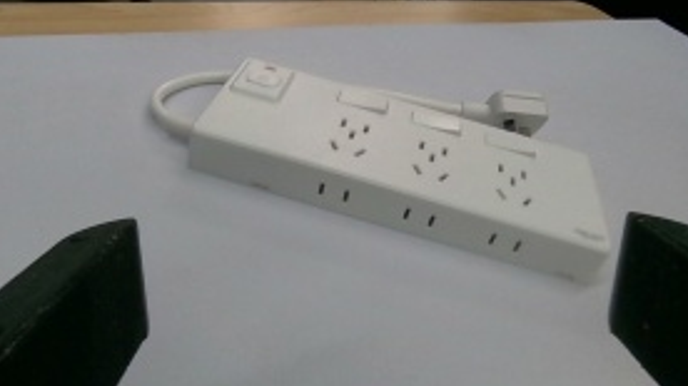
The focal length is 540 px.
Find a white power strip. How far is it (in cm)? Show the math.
Position in the image: (345, 148)
Edges: (211, 106), (603, 222)
Size in the image = √((603 − 211)² + (222 − 106)²) = 409 px
Actual size ≈ 21.0 cm
Distance from the camera = focal length × actual size ÷ size in the image = 540 × 21.0 ÷ 409 = 27.7 cm
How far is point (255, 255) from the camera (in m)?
0.247
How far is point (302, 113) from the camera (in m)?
0.293
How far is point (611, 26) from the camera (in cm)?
57.8
